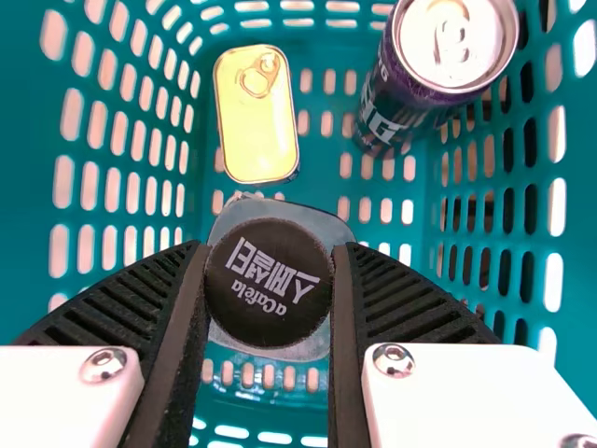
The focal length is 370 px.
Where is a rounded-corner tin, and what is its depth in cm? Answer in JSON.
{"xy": [256, 122], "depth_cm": 26.5}
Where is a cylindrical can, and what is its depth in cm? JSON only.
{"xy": [457, 47], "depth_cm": 15.9}
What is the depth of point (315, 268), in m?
0.108
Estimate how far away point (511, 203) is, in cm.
19.9
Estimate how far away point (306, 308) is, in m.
0.107
